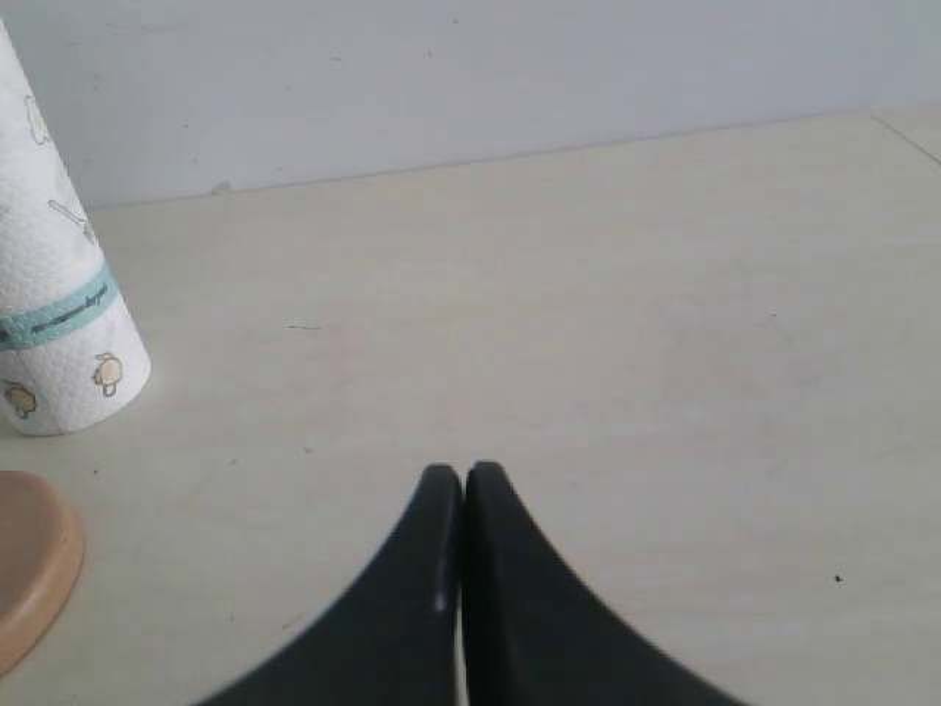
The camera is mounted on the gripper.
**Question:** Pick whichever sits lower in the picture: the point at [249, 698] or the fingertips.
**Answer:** The point at [249, 698] is lower in the picture.

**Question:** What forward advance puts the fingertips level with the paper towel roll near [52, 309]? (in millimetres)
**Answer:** 263 mm along the approach axis.

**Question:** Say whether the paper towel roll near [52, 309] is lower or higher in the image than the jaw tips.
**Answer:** The paper towel roll near [52, 309] is higher in the image.

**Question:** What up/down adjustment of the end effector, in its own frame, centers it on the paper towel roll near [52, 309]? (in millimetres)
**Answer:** The gripper should go 55 mm down.

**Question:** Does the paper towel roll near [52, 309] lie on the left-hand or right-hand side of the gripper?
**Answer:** left

